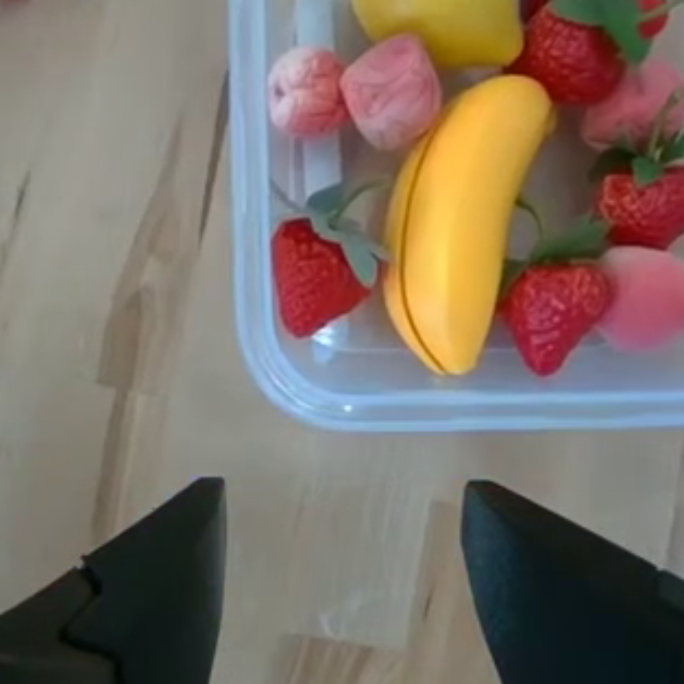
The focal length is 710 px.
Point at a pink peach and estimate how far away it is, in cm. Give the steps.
Location: (656, 303)
Edge pixels: (647, 348), (653, 251)
Size in pixels = √((653 − 647)² + (348 − 251)²) = 97 px
True size ≈ 3.0 cm
Distance from the camera = focal length × true size ÷ size in pixels = 710 × 3.0 ÷ 97 = 22.0 cm
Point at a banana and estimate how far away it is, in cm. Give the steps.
Location: (467, 162)
Edge pixels: (413, 349), (498, 77)
Size in pixels = √((498 − 413)² + (349 − 77)²) = 285 px
True size ≈ 8.5 cm
Distance from the camera = focal length × true size ÷ size in pixels = 710 × 8.5 ÷ 285 = 21.2 cm
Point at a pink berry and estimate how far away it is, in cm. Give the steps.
Location: (308, 110)
Edge pixels: (308, 49), (308, 136)
Size in pixels = 136 − 49 = 87 px
True size ≈ 2.4 cm
Distance from the camera = focal length × true size ÷ size in pixels = 710 × 2.4 ÷ 87 = 19.6 cm
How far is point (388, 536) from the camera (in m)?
0.23
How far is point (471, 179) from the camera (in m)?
0.20
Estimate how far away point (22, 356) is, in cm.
21.1
